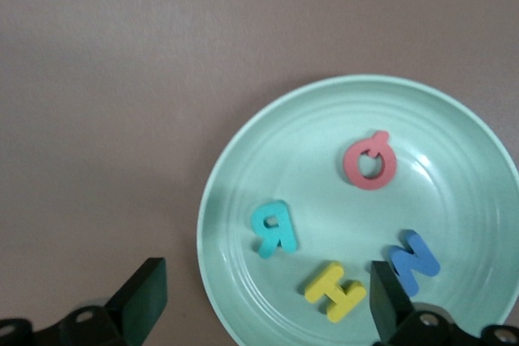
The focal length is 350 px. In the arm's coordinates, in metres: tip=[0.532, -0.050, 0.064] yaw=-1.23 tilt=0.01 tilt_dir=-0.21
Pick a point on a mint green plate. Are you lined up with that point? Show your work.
Mint green plate: at (270, 150)
Where the gripper would land: (274, 236)
Gap right in the picture ≈ -0.002 m
Gap up in the picture ≈ 0.055 m
Picture right, in the arm's axes = (cos(yaw), sin(yaw)) = (cos(-1.23), sin(-1.23)) = (0.334, -0.942)
Picture up, in the arm's axes = (-sin(yaw), cos(yaw)) = (0.942, 0.334)
Move = gap right × picture right + gap up × picture up = -0.002 × (0.334, -0.942) + 0.055 × (0.942, 0.334) = (0.051, 0.020) m
New position = tip + move = (0.532, -0.050) + (0.051, 0.020) = (0.583, -0.030) m
Length of the move = √(0.051² + 0.020²) = 0.055 m
Lined up (within 0.02 m)? 0.055 ≥ 0.02, so no
